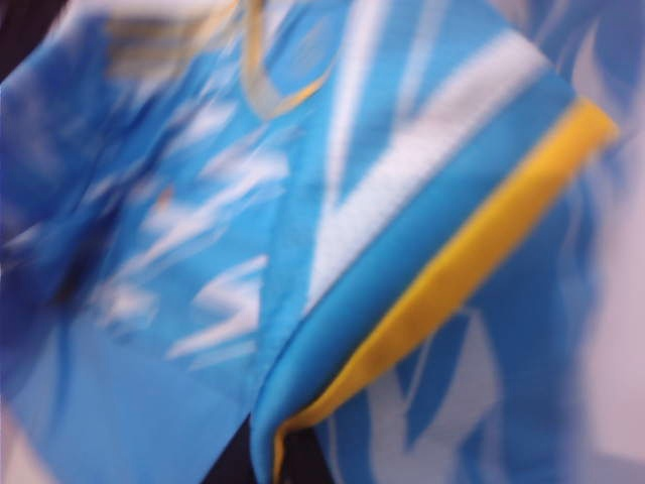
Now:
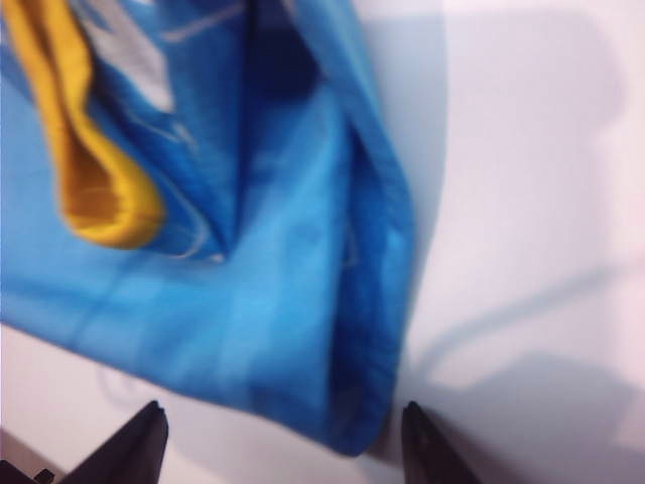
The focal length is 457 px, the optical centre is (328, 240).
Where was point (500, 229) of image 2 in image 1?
out of view
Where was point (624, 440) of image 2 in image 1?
out of view
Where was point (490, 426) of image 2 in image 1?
out of view
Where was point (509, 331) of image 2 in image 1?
out of view
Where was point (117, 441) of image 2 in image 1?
on the gripper
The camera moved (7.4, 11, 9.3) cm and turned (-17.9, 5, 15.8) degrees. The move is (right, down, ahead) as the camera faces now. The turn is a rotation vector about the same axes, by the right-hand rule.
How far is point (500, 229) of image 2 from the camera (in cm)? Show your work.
Same point in image 1: out of view, so can't triangulate
Depth ≈ 9.7 cm
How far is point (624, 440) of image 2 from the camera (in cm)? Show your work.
Same point in image 1: out of view, so can't triangulate
Depth ≈ 9.0 cm
